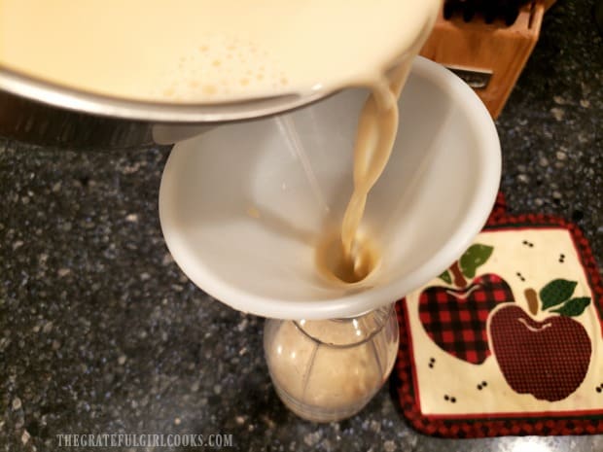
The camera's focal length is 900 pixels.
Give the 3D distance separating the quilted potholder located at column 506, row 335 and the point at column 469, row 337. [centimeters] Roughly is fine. 3 cm
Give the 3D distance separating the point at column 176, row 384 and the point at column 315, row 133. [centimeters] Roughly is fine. 25 cm
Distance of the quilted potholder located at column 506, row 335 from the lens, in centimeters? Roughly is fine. 76 cm
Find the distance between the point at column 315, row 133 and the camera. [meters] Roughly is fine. 0.68 m
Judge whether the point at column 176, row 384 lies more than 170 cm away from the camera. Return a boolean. false
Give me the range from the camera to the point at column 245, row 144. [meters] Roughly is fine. 0.66 m
